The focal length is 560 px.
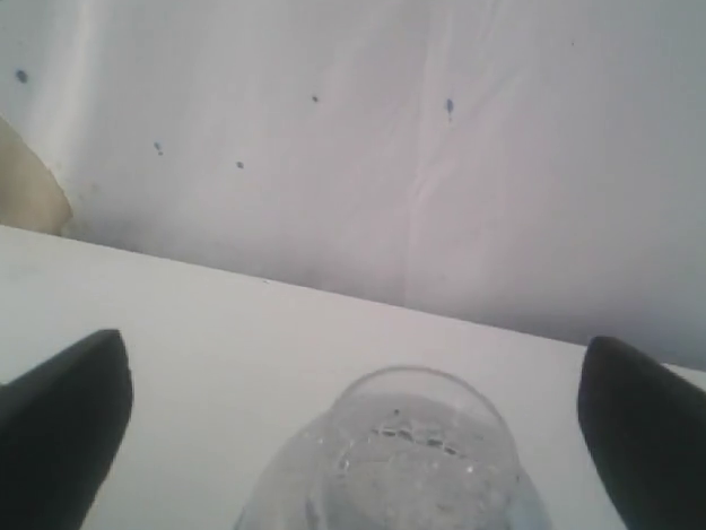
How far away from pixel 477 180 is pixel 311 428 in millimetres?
214

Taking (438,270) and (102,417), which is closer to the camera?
(102,417)

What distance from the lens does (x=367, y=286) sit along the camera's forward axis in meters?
0.51

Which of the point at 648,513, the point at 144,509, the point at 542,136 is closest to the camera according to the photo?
the point at 648,513

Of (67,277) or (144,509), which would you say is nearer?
(144,509)

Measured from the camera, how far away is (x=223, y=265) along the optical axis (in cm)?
53.8

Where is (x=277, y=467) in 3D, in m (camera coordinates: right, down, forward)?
(-0.045, 0.119, 0.337)

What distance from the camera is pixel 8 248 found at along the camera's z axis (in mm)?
485

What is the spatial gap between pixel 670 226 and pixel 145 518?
39.2 cm

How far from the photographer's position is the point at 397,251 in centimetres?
47.8

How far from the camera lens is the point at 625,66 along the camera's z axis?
34.0 centimetres

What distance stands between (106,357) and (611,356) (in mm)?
97

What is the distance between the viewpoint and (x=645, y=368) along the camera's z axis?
10.3cm

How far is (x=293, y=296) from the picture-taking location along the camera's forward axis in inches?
17.98

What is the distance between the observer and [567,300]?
468 millimetres

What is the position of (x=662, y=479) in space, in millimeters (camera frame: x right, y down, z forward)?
(52, 36, 95)

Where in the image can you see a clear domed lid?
(400, 467)

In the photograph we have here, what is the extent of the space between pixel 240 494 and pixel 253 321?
14.0cm
